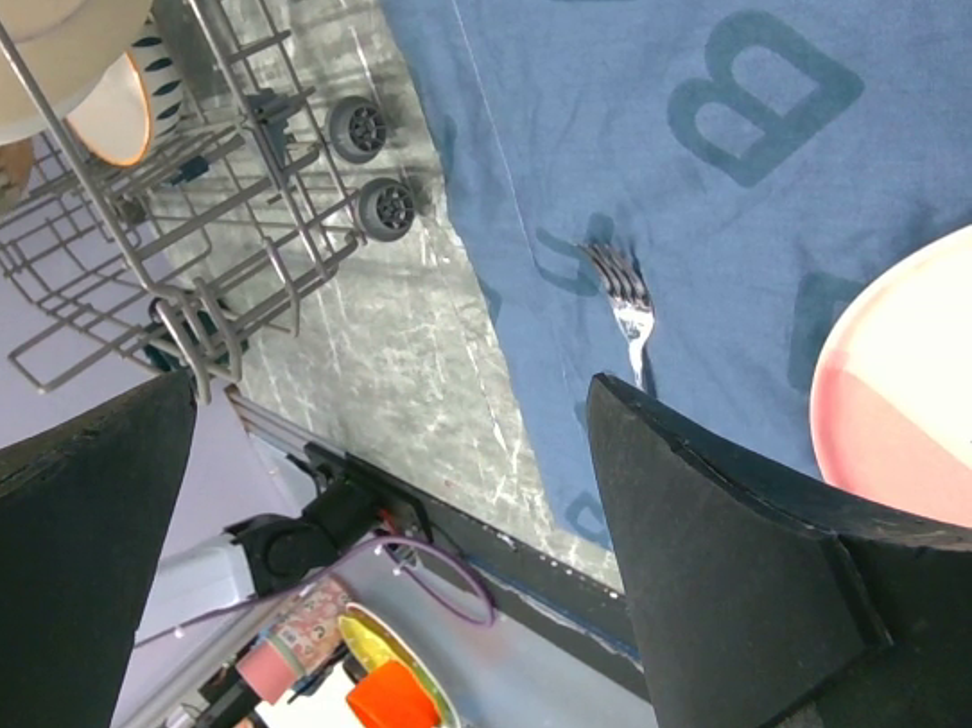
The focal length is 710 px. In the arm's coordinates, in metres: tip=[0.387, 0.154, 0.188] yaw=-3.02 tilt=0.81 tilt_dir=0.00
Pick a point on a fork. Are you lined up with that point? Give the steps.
Fork: at (626, 291)
Spot straight below the gripper: (763, 112)
Gap right in the picture ≈ -0.029 m
Gap up in the picture ≈ -0.102 m
Picture right, in the arm's axes = (cos(yaw), sin(yaw)) = (cos(-3.02), sin(-3.02)) = (-0.993, -0.121)
Picture up, in the arm's axes = (-sin(yaw), cos(yaw)) = (0.121, -0.993)
Move = gap right * picture right + gap up * picture up = -0.029 * (-0.993, -0.121) + (-0.102) * (0.121, -0.993) = (0.016, 0.105) m
Target = tip + move = (0.387, 0.154) + (0.016, 0.105) = (0.403, 0.259) m
Distance to move = sqrt(0.016^2 + 0.105^2) = 0.106 m
Lined up (within 0.02 m)? 0.106 >= 0.02, so no
